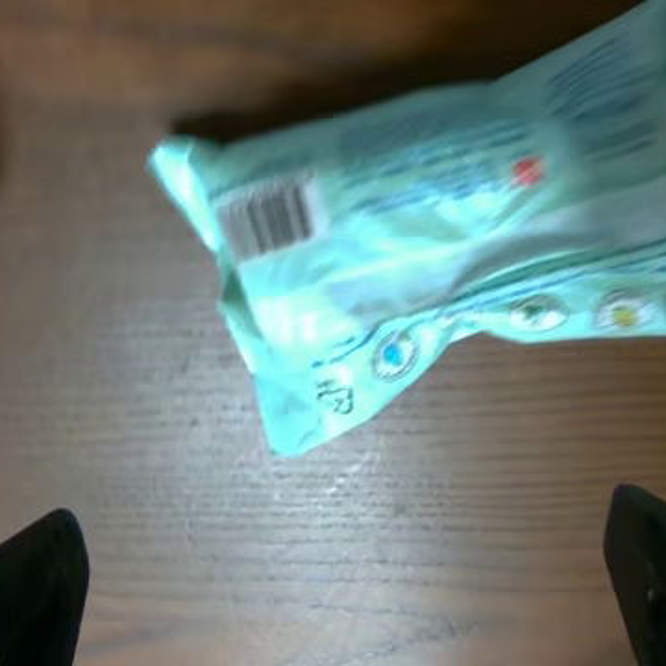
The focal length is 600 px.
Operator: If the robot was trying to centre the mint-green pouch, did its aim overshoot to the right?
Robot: No
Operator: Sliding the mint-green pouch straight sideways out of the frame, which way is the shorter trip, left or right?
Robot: Right
